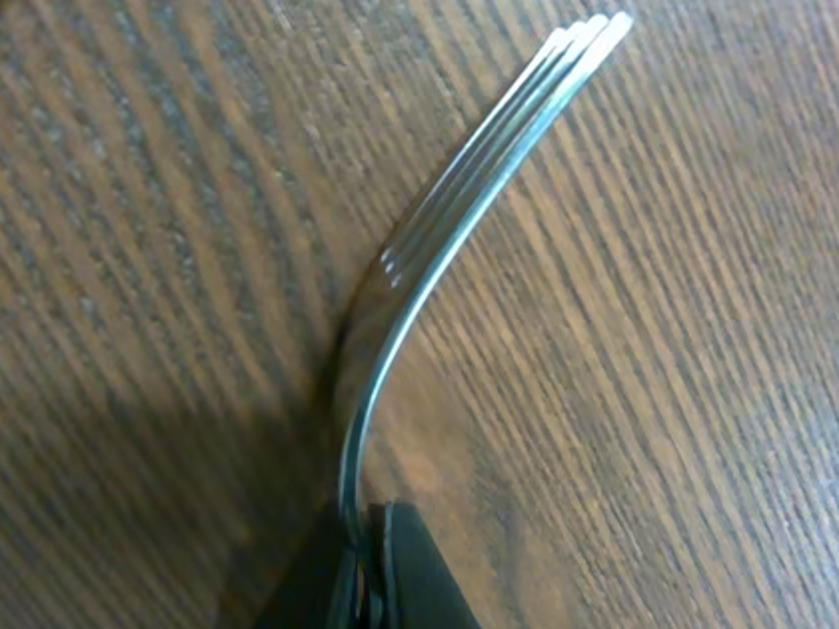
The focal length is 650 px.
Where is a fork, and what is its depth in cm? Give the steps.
Location: (424, 242)
Edges: (339, 464), (559, 29)
Size in the image = √((559 - 339)² + (464 - 29)²) = 487 px
Real size ≈ 6.6 cm
Depth = focal length × real size / size in the image = 650 × 6.6 / 487 = 8.8 cm
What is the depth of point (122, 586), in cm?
10.3
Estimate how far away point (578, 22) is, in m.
0.083
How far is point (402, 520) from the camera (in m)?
0.083
